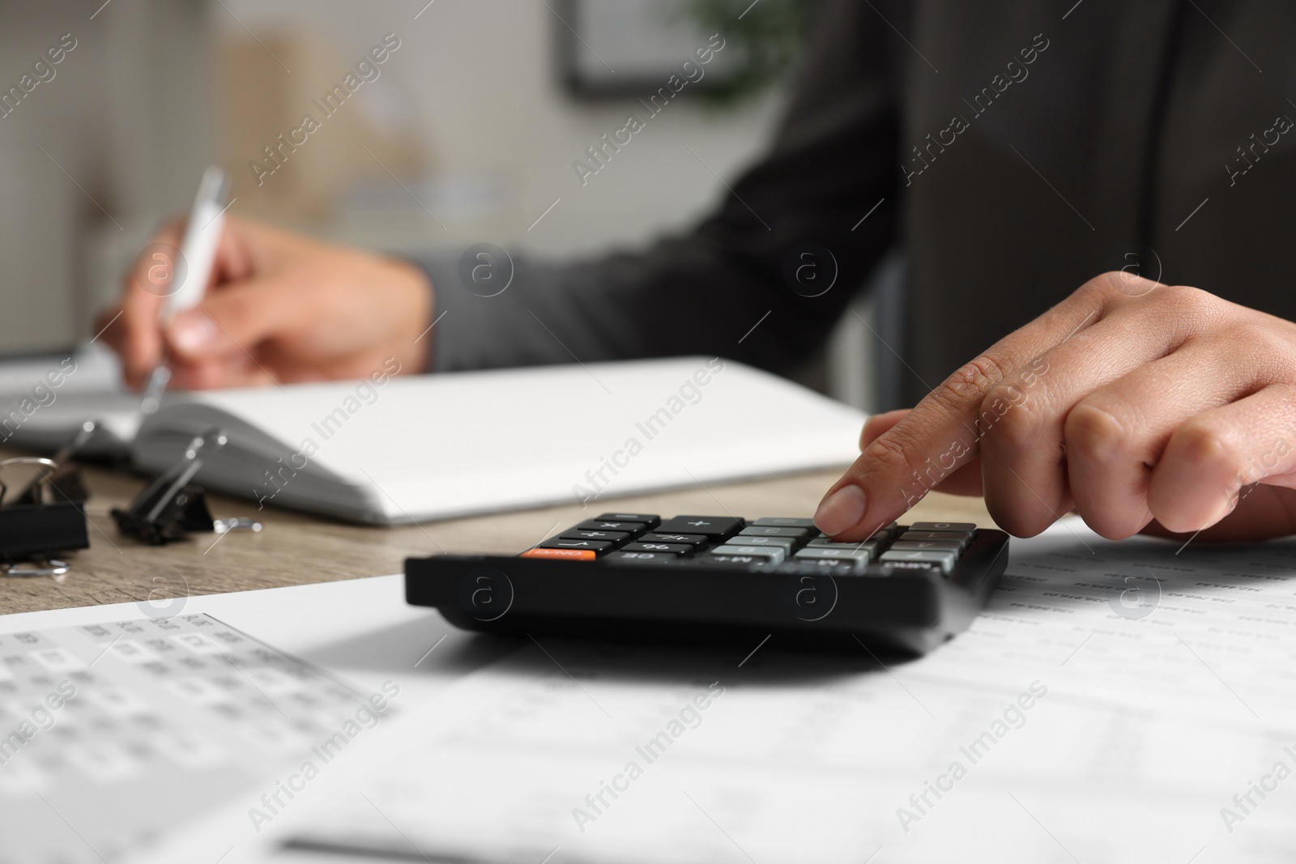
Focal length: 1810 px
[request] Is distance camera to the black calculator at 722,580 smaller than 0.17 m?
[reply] No
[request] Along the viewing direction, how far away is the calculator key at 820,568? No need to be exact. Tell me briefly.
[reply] Roughly 0.38 m from the viewpoint.
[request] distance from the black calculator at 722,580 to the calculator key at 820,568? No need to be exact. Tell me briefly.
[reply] Close to 0.02 m.
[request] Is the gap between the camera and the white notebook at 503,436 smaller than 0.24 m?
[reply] No
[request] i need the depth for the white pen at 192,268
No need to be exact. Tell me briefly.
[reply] Depth: 0.74 m.
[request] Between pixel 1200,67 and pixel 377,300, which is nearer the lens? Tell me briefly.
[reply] Pretty sure it's pixel 1200,67.
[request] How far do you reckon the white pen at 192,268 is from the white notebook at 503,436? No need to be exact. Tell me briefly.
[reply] The distance is about 0.23 m.
